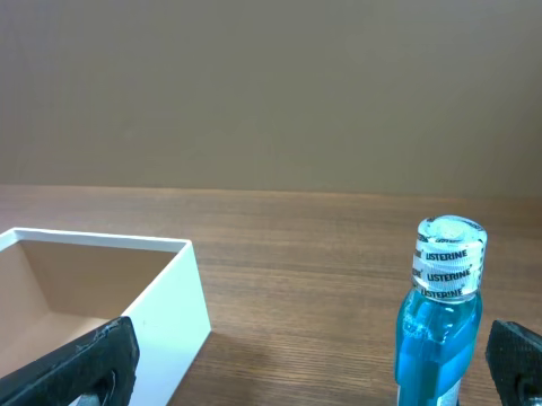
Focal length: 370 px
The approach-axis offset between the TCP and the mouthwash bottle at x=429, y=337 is 5 centimetres.
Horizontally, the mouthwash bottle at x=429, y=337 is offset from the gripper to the right.
